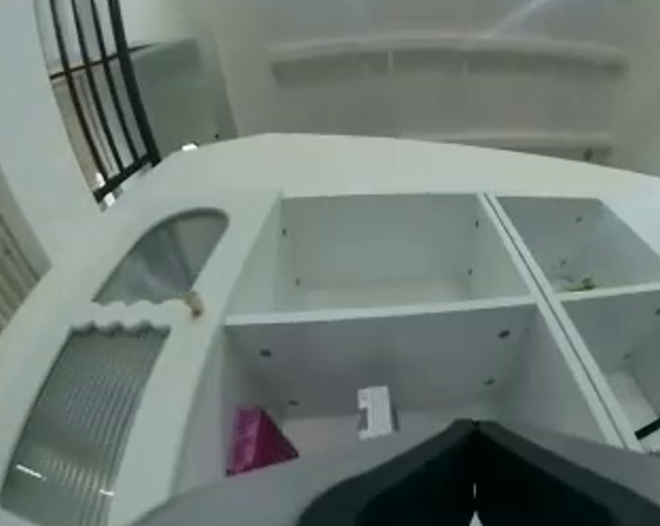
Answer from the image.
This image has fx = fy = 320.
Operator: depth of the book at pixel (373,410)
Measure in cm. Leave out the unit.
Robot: 34.8
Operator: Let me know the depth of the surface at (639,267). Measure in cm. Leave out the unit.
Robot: 39.2
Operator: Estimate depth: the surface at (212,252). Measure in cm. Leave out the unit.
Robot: 49.7
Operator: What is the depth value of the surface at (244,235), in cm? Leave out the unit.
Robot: 52.5
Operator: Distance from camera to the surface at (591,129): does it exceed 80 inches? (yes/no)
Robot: Yes.
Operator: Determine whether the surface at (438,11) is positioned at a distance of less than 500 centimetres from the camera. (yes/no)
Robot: Yes.
